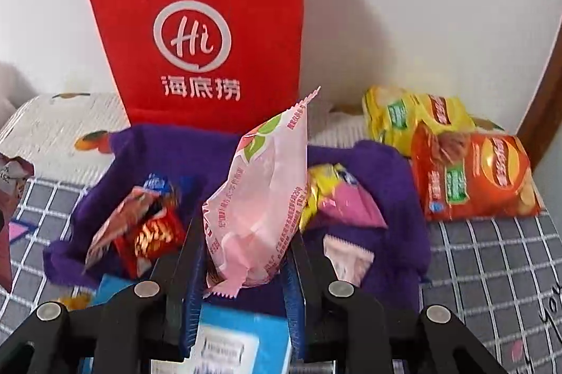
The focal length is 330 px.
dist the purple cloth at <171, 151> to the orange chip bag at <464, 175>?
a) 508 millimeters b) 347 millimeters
b) 347 millimeters
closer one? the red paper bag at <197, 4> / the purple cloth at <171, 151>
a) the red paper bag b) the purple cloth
a) the red paper bag
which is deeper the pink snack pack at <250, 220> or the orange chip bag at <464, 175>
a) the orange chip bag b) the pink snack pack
a) the orange chip bag
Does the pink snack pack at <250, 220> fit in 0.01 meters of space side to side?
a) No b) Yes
a) No
